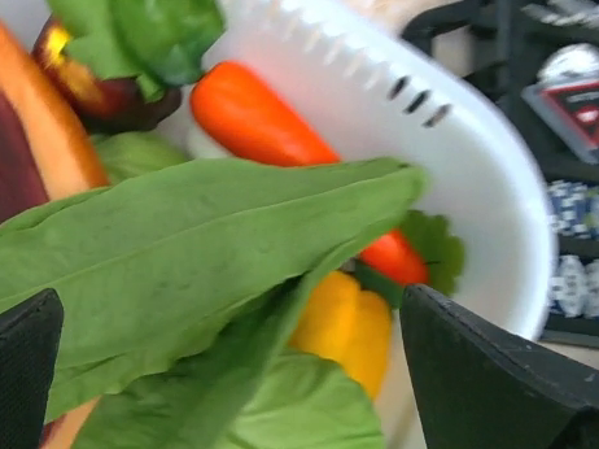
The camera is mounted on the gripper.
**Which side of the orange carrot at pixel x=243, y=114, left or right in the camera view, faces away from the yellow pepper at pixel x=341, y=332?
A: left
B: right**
A

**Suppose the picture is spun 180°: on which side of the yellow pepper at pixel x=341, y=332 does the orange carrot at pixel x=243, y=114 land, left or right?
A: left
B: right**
B

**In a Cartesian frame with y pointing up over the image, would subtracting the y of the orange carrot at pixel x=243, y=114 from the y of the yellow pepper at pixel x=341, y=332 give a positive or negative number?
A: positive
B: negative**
B

